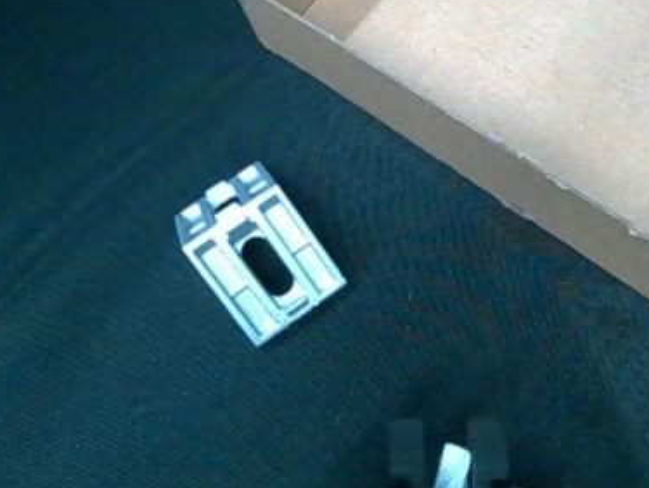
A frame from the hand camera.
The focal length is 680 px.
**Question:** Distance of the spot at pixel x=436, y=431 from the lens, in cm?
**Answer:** 20.2 cm

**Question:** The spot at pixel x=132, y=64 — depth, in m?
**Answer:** 0.269 m

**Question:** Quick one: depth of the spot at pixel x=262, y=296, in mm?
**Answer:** 212 mm

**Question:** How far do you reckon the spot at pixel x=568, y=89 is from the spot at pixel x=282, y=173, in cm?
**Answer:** 10.4 cm

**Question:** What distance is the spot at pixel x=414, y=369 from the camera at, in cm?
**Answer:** 21.0 cm

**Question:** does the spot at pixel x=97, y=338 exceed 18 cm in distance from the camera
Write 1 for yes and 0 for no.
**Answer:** 1

